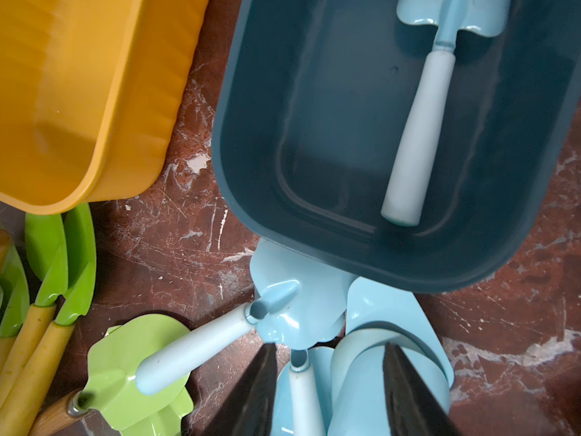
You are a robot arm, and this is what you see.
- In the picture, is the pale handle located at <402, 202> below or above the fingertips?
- above
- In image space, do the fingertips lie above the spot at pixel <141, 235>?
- no
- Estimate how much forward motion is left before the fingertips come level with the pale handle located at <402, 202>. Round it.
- approximately 3 inches
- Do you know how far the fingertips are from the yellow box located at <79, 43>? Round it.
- approximately 13 inches
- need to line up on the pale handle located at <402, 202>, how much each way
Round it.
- 2 inches to the right; 1 inch up
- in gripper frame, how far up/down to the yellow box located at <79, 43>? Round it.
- 4 inches up
